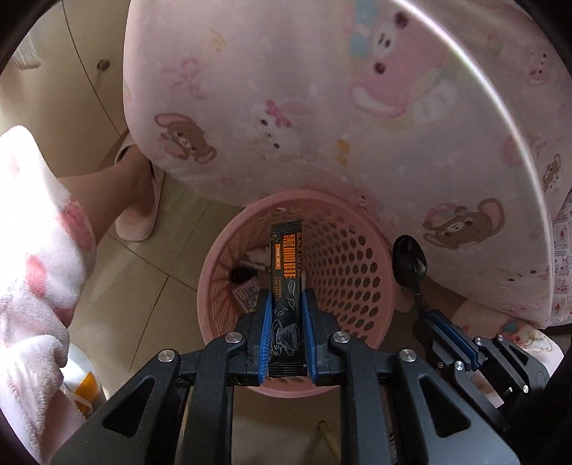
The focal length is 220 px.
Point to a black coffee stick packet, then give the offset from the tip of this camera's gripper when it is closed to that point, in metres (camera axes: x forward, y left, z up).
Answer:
(285, 264), offset (0.001, -0.001, 0.019)

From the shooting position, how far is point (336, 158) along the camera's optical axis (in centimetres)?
16.4

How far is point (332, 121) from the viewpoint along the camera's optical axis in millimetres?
121

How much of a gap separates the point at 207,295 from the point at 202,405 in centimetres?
16.1

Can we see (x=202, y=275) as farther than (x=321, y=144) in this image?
Yes

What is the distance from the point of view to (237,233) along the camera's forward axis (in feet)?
0.775

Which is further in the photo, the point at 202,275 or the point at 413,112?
the point at 202,275

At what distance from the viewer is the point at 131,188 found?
274 mm

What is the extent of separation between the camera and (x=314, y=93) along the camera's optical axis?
4.07 inches

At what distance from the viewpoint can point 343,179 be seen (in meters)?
0.192

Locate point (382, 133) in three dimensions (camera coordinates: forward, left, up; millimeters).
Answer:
(103, -55, 59)

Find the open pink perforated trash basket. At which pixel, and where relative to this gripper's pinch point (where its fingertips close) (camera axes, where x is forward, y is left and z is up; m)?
(353, 264), offset (0.193, -0.106, -0.004)

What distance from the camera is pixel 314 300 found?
109mm

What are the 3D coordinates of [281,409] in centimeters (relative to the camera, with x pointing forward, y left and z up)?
(40.1, 0.7, -39.9)

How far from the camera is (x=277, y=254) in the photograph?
0.444 feet

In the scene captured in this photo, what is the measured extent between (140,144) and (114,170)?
0.368 feet

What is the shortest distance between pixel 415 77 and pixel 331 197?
192mm

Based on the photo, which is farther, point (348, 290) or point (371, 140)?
point (348, 290)

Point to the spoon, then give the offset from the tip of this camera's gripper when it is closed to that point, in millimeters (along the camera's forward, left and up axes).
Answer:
[409,263], offset (4, -87, 18)

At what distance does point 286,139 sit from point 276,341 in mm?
151
